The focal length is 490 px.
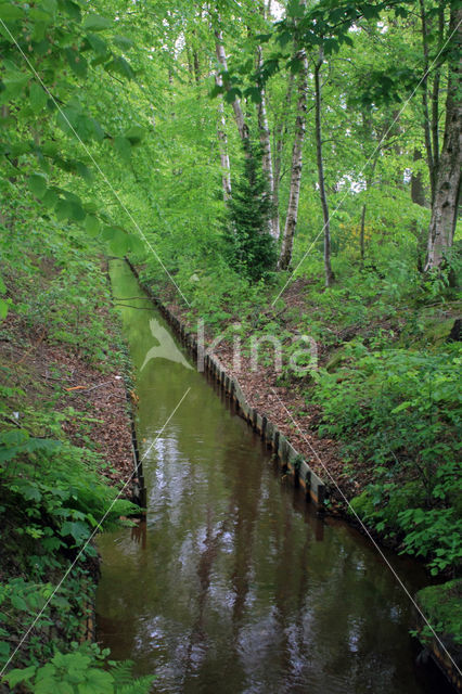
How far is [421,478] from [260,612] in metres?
2.41

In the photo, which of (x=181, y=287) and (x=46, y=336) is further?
(x=181, y=287)

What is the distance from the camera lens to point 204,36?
32.7ft

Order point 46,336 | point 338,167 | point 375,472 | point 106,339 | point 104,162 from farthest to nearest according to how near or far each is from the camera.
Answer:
1. point 338,167
2. point 106,339
3. point 46,336
4. point 375,472
5. point 104,162

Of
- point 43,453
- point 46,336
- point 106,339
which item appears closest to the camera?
point 43,453

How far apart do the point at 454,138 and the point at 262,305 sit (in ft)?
23.6

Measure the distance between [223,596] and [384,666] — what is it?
1642mm

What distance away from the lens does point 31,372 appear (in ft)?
26.5

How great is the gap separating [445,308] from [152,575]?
6.51 m

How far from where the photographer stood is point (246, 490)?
743 cm

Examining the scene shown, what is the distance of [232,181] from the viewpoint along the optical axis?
1602cm

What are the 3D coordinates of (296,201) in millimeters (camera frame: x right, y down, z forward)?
(1934, -4299, 14539)

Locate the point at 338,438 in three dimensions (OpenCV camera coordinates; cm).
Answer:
(170, 144, 778)

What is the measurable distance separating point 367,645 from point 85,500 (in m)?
2.92

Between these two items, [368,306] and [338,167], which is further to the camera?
[338,167]

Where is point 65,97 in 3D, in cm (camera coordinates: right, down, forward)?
(-84, -127, 250)

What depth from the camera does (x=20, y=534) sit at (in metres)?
3.90

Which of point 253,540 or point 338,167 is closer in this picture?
point 253,540

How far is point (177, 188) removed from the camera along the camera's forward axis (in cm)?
1733

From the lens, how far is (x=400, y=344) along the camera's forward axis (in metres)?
8.35

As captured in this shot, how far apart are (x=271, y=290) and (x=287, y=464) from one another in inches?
332

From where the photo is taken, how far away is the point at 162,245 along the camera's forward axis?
71.8 feet

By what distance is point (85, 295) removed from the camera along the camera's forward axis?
12.0 meters
